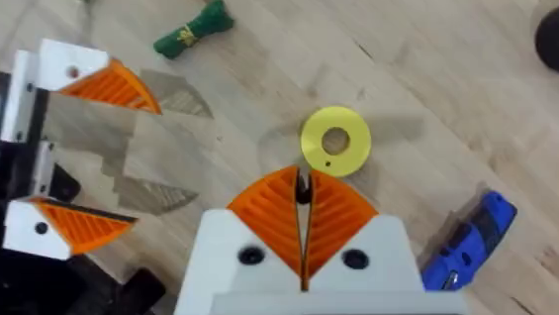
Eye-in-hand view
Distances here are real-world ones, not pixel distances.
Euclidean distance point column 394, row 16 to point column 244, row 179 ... 28 cm
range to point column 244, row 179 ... 48 cm
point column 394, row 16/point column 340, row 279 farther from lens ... point column 394, row 16
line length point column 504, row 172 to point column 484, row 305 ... 19 cm
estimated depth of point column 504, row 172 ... 47 cm
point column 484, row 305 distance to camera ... 49 cm
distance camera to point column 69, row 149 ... 48 cm
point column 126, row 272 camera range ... 50 cm
